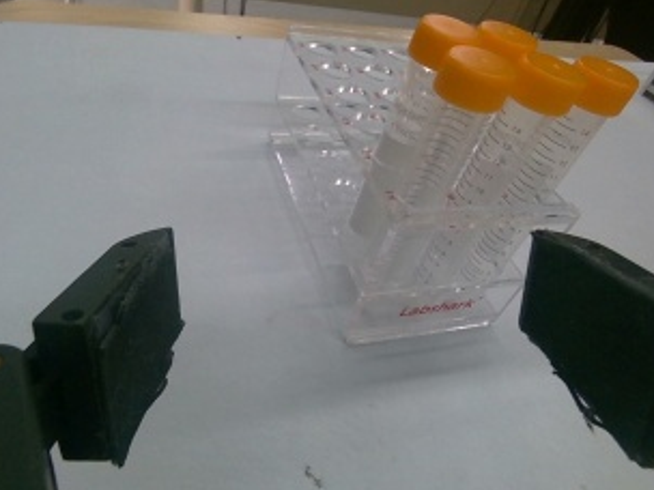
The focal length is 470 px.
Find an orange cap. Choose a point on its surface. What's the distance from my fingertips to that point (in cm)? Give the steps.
Where the fingertips would meet: pixel (344, 257), depth ≈ 11.2 cm
Orange cap: pixel (476, 78), depth ≈ 12.7 cm
Ahead = object depth - fingertip depth = 12.7 - 11.2 = 1.5 cm
Right of the fingertips ≈ 3.8 cm
Down from the fingertips ≈ -4.9 cm
Distance = √(ahead² + right² + down²) = √(1.5² + 3.8² + (-4.9)²) = 6.4 cm
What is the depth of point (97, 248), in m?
0.21
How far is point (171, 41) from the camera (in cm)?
37.6
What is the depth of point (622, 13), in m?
1.31
